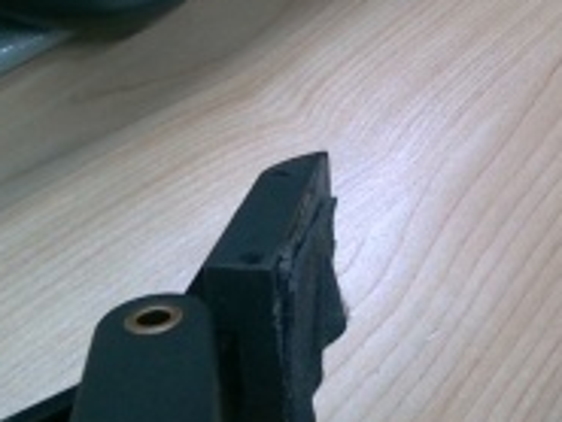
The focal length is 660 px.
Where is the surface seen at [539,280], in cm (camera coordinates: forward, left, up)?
(20.4, -8.4, -2.3)

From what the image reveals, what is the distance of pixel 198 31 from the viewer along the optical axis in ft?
0.789

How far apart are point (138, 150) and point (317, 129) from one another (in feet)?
0.187

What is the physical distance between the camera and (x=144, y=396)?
2.53 inches

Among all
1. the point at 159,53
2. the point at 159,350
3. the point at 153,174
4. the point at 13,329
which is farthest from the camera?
the point at 159,53

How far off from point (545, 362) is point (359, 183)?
0.267 feet

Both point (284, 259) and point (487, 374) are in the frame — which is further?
point (487, 374)

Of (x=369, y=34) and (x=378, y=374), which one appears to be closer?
(x=378, y=374)

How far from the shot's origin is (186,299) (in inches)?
3.06

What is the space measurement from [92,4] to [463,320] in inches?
5.64

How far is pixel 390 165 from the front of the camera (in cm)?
22.1

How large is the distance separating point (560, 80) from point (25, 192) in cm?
19.4

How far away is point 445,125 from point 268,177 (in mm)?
146

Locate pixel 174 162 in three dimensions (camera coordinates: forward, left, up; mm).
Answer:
(213, 31, 15)

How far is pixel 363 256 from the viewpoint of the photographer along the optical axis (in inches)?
8.00

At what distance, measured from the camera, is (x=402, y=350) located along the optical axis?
0.621 feet

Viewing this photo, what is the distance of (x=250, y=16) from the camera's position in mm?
247

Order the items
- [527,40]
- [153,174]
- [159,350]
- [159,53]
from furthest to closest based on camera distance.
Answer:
[527,40] → [159,53] → [153,174] → [159,350]

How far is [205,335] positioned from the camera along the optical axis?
72 mm

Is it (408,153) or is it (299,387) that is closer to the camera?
(299,387)

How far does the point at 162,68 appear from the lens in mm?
231

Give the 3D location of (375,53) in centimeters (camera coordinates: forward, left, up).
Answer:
(24.5, -3.6, 5.9)

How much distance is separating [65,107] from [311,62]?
3.23 inches
